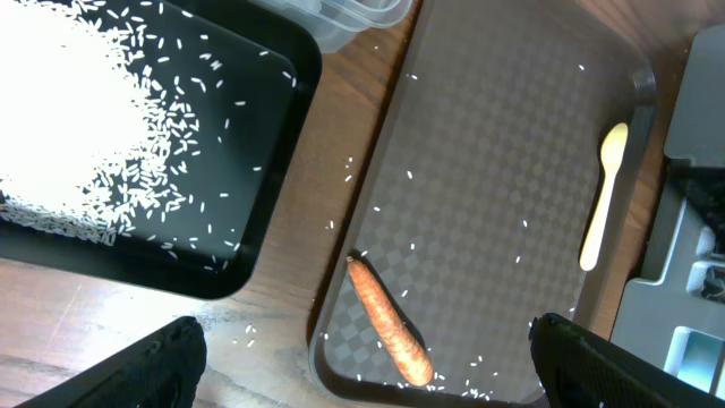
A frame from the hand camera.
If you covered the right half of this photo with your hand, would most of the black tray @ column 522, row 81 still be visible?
No.
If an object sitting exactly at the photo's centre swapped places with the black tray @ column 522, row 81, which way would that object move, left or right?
Right.
